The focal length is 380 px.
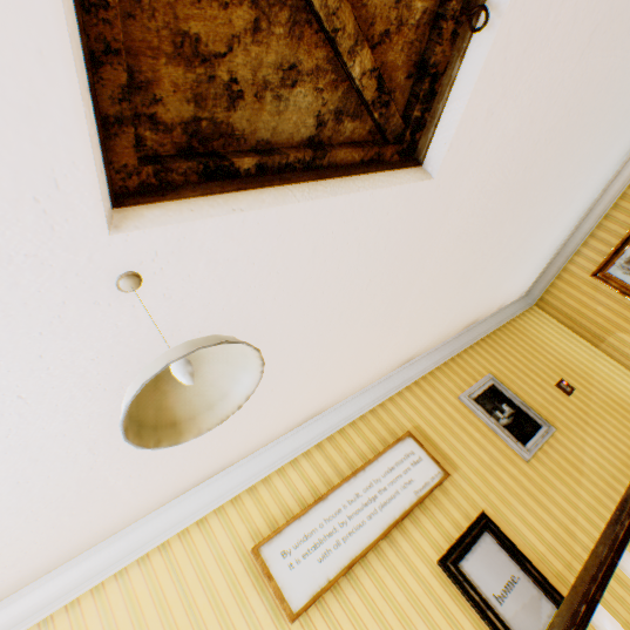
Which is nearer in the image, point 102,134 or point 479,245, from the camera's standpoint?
point 102,134

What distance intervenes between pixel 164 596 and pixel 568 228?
6615mm

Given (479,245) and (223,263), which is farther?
(479,245)

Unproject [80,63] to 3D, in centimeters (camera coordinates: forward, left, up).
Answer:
(107, 66, 71)

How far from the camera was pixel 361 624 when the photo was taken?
2.88 meters

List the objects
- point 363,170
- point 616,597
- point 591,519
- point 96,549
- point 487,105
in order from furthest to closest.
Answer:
point 591,519 → point 616,597 → point 96,549 → point 487,105 → point 363,170

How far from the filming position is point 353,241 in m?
2.39

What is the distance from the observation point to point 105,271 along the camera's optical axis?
1.48m

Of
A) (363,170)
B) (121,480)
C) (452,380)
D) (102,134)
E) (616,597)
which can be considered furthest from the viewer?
(452,380)

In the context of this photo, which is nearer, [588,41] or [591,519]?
[588,41]

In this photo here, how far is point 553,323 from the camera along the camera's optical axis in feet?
20.9

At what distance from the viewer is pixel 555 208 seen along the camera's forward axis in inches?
180

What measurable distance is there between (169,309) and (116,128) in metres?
0.79

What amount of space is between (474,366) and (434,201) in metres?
3.26

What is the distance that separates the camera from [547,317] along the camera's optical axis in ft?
21.2

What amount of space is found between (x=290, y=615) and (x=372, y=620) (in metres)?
0.67

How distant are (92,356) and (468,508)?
12.1 ft

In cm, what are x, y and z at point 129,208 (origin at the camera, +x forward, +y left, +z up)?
(148, 73, 42)

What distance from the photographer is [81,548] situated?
2.76 metres

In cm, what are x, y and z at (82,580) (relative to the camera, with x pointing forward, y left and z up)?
(273, 168, -192)

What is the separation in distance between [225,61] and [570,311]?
21.9ft

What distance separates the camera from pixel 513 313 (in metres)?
6.26

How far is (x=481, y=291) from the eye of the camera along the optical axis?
4.92m
